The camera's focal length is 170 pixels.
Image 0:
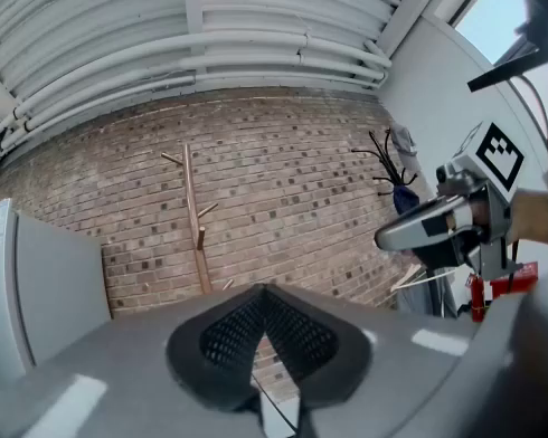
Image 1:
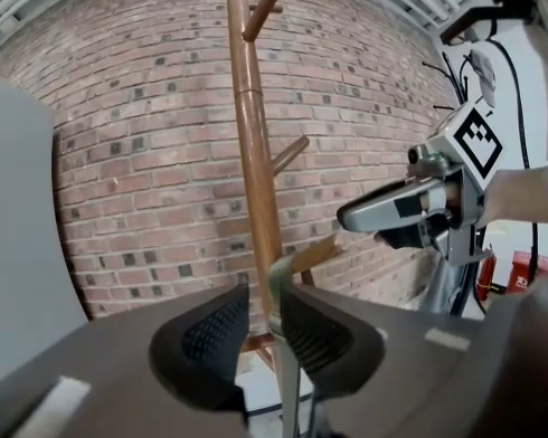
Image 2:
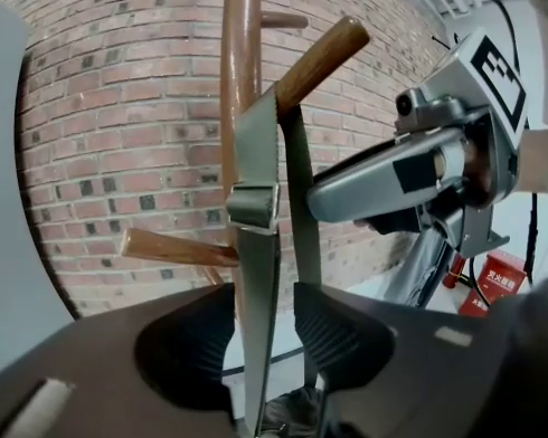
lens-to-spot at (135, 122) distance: 11.9 in
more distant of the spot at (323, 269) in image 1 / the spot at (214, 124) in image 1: The spot at (323, 269) in image 1
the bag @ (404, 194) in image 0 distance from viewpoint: 31.3 in
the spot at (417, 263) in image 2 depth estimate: 26.4 in
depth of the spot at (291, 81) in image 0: 48.4 in
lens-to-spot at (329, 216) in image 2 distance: 3.9 in
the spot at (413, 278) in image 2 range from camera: 26.8 in
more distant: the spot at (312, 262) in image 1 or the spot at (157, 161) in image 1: The spot at (157, 161) in image 1
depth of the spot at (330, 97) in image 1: 20.7 in
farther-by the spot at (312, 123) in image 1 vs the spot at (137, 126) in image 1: 5.8 in
